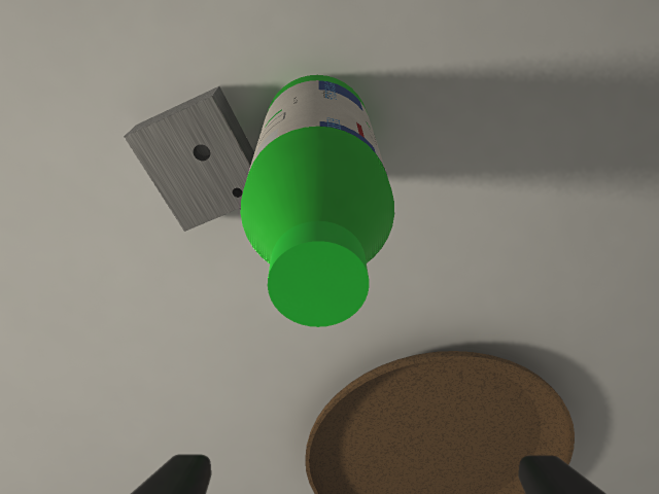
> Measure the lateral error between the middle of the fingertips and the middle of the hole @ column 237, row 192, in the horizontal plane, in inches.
2.5 inches.
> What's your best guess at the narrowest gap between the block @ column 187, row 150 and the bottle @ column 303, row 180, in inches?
0.4 inches.
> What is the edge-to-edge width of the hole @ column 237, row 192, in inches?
0.2 inches.
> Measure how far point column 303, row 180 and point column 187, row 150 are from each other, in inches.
5.0 inches.
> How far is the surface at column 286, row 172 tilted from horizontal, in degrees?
64°.
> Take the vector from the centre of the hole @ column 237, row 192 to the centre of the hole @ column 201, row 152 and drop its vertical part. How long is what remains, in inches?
1.1 inches.
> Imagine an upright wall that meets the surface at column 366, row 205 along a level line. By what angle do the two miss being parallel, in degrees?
26°.
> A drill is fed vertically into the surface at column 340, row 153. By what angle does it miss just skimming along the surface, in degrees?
26°.
